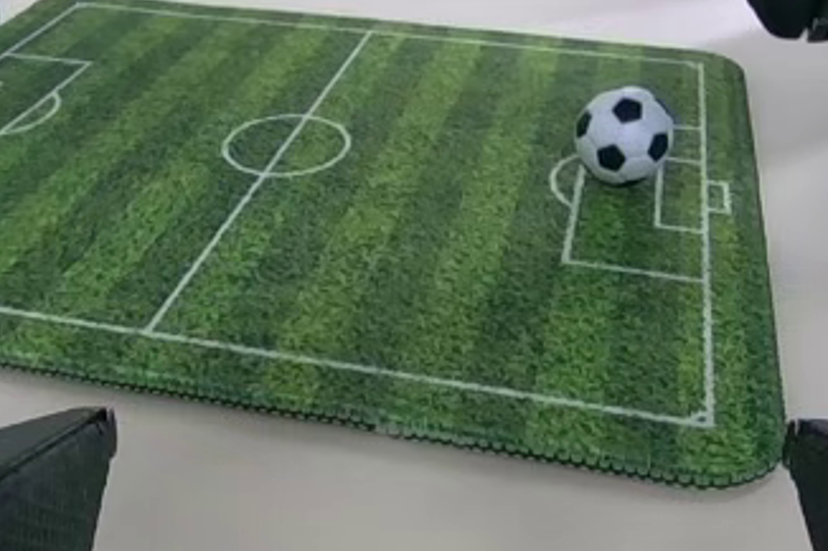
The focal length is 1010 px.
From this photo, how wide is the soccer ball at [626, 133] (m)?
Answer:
0.024 m
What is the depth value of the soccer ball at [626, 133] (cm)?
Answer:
23.9 cm
